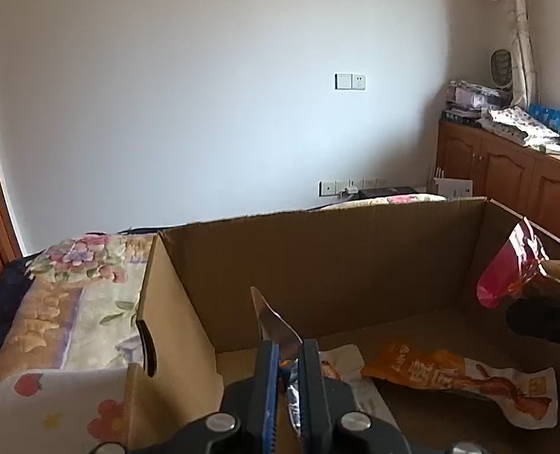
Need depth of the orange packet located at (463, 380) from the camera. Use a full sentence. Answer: The camera depth at the orange packet located at (463, 380) is 0.24 metres.
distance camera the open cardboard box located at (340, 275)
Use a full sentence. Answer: The open cardboard box located at (340, 275) lies at roughly 0.30 metres from the camera.
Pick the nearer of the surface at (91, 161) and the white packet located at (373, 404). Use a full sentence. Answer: Of the white packet located at (373, 404) and the surface at (91, 161), the one nearer the lens is the white packet located at (373, 404).
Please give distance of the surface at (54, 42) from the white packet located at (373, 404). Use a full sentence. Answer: From the surface at (54, 42) to the white packet located at (373, 404) it is 1.95 metres.
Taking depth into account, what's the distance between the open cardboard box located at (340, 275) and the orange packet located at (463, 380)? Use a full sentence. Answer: In the real scene, the open cardboard box located at (340, 275) and the orange packet located at (463, 380) are separated by 0.14 metres, point to point.
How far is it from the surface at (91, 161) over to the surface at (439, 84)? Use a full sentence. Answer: A straight line from the surface at (91, 161) to the surface at (439, 84) would be 1.97 metres long.
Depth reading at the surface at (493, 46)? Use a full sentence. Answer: From where the picture was taken, the surface at (493, 46) is about 1.77 metres away.
